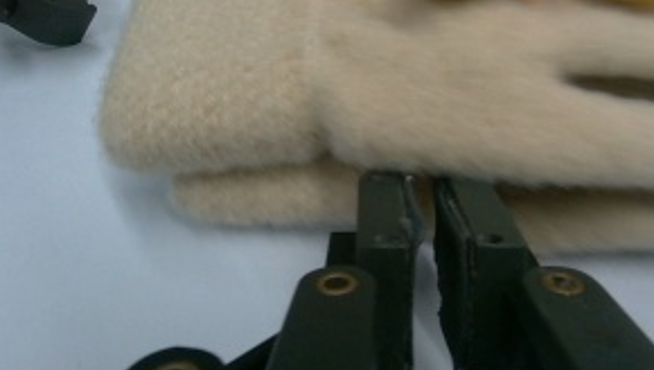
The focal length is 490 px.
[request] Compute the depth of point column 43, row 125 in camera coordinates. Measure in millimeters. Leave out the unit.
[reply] 160
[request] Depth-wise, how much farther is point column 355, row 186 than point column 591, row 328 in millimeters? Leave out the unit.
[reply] 48
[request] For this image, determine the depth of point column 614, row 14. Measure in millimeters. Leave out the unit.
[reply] 96
